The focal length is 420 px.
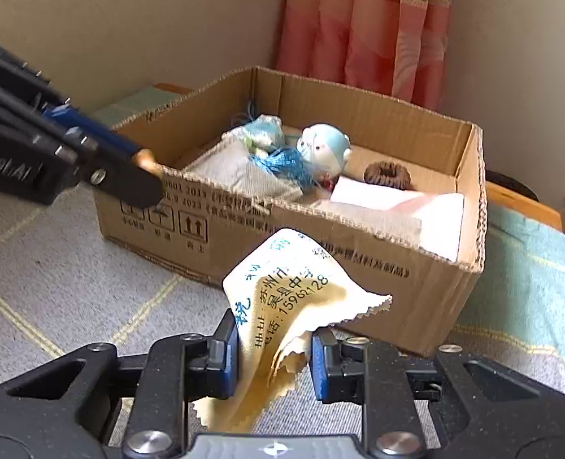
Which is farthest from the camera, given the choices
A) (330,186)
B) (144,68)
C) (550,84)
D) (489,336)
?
(550,84)

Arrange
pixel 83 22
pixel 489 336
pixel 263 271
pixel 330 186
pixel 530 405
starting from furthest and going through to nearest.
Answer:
pixel 83 22 → pixel 330 186 → pixel 489 336 → pixel 263 271 → pixel 530 405

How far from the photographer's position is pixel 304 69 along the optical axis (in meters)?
0.833

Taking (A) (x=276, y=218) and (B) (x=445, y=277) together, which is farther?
(A) (x=276, y=218)

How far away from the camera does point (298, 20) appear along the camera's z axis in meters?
0.786

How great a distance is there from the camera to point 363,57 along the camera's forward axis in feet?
2.566

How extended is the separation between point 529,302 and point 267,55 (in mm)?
729

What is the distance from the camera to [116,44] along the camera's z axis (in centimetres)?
46.6

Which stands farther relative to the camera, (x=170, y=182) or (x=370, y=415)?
(x=170, y=182)

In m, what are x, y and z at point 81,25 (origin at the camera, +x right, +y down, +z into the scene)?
(-0.230, -0.232, 0.401)

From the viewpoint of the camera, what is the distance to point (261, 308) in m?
0.128

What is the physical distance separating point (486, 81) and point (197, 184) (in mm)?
1081

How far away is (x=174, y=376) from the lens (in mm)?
85

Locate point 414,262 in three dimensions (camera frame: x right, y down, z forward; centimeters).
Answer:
(6.6, 1.6, 20.3)

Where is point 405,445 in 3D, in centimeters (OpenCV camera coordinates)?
(2.0, 3.6, 6.1)

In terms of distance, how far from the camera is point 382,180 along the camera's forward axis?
351 mm

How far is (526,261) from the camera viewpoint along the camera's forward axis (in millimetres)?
327

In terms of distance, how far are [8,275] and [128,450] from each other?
259 mm

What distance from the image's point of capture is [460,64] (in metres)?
1.037

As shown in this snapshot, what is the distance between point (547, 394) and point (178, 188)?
0.687ft

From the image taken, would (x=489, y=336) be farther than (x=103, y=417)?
Yes

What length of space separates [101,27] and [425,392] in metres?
0.507

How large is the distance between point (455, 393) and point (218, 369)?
57 mm
